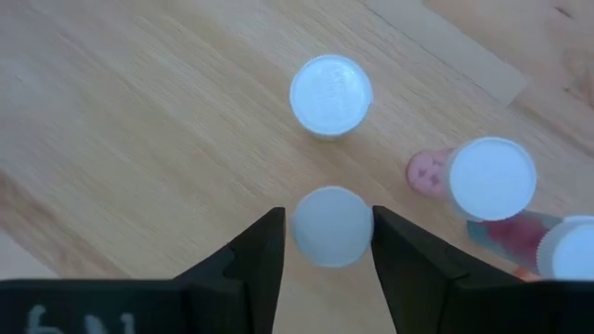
range to the white-capped medicine bottle at pixel [331, 225] - 9 cm
pixel [238, 45] → the white-capped medicine bottle at pixel [331, 225] length - 12 cm
camera depth of pixel [238, 45] - 17 cm
camera-to-pixel [490, 225] distance - 14 cm
spatial distance pixel [215, 67] to pixel [186, 123] - 4 cm
estimated depth of pixel [114, 122] - 17 cm
depth at pixel [54, 201] - 18 cm
straight-line distance pixel [490, 225] to pixel [114, 122] - 21 cm
